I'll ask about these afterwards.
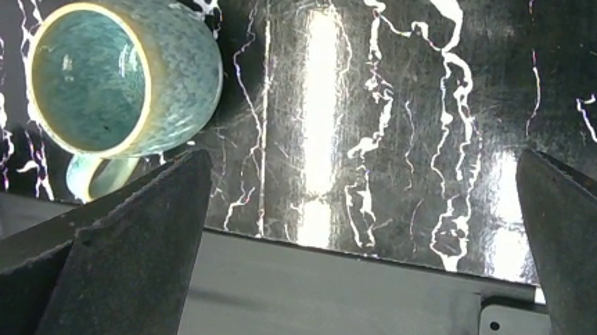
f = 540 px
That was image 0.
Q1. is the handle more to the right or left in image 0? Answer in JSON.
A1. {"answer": "left"}

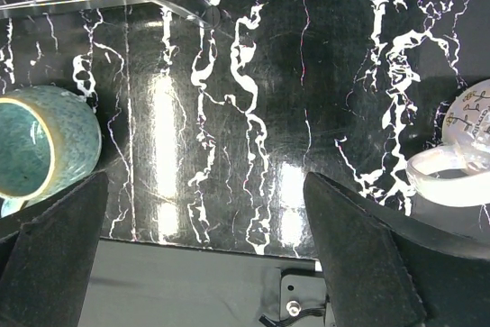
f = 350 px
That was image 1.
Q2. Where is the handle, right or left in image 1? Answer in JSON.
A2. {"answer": "right"}

